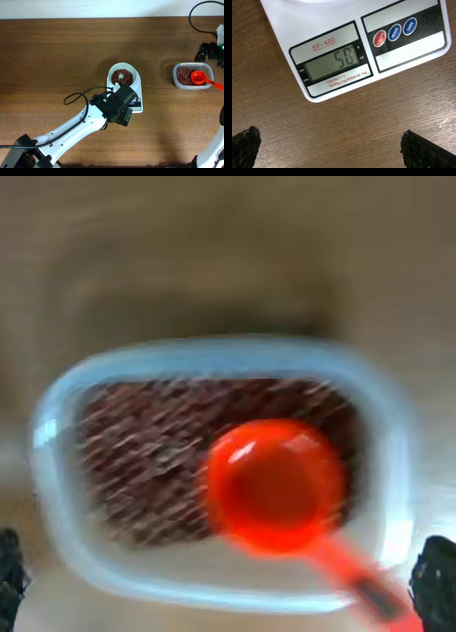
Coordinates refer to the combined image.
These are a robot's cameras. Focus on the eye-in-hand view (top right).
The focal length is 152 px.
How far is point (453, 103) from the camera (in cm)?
16.9
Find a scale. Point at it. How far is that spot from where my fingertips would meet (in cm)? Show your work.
Where the fingertips would meet: pixel (332, 138), depth ≈ 9.5 cm
Scale: pixel (323, 18), depth ≈ 13.8 cm
Forward = object depth − fingertip depth = 13.8 − 9.5 = 4.3 cm
Right of the fingertips ≈ -0.8 cm
Down from the fingertips ≈ -9.4 cm
Total distance = √(forward² + right² + down²) = √(4.3² + (-0.8)² + (-9.4)²) = 10.4 cm
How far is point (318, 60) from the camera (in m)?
0.149
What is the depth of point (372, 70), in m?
0.151
